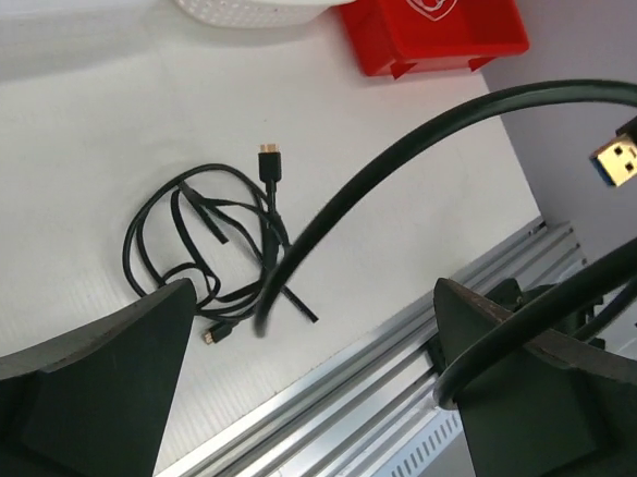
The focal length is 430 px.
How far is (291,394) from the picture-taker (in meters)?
0.420

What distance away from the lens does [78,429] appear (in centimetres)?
7.8

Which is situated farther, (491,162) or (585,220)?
(585,220)

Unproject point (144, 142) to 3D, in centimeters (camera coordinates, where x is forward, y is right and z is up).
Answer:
(39.3, -16.1, 8.9)

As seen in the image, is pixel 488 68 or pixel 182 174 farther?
pixel 488 68

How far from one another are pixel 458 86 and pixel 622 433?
26.49 inches

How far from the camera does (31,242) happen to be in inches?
13.08

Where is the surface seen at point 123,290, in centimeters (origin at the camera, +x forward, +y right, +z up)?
(36.0, -16.5, -4.4)

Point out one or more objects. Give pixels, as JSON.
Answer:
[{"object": "lifted cable", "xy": [402, 151]}]

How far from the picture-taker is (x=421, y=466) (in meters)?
0.479

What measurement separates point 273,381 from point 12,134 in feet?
1.017

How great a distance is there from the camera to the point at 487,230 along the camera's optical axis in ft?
2.040

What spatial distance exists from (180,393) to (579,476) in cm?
35.1

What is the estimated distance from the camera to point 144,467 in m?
0.108

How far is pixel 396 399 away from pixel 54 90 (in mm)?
456

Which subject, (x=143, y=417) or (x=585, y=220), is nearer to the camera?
(x=143, y=417)

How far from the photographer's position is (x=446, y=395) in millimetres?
116

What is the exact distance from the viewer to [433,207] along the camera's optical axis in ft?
1.881
